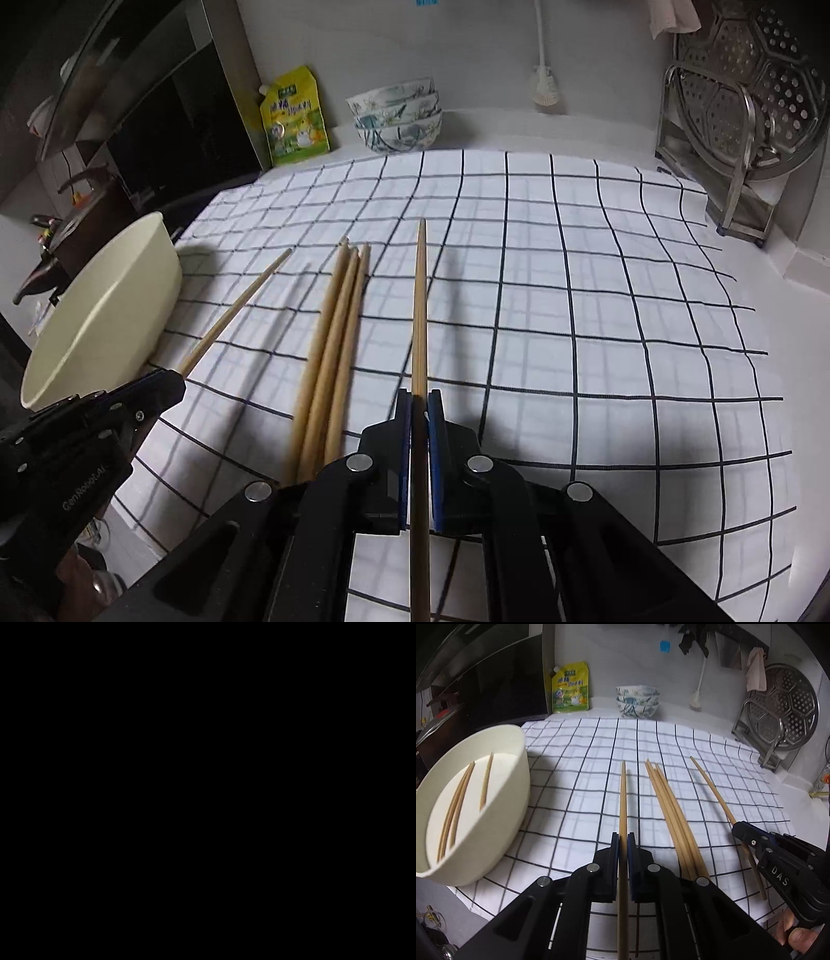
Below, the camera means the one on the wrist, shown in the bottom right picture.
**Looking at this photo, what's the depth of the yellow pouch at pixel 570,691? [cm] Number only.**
40.5

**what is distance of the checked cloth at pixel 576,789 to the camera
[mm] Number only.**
220

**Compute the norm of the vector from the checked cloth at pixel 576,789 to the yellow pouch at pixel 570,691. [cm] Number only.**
39.0

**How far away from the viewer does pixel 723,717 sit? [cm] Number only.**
44.3

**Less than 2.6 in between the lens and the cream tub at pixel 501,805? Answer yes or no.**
No

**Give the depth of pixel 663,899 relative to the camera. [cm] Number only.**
5.5

